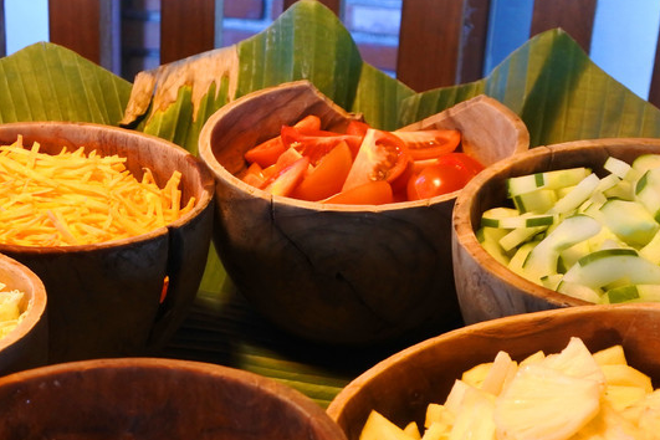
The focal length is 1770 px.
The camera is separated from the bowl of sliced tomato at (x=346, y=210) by 794 mm.
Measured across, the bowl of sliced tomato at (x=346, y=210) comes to 149 mm.
